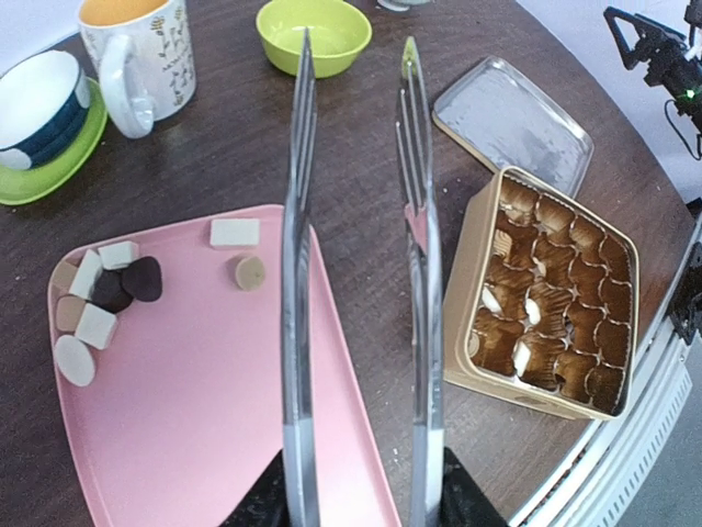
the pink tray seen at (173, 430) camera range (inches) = 9
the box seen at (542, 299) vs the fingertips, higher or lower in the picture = higher
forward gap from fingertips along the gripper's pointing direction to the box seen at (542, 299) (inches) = 8
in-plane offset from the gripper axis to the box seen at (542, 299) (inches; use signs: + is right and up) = (6, -2)
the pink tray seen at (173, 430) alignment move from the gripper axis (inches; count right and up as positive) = (-5, -4)
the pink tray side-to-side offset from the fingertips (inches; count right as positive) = -5
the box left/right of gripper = right
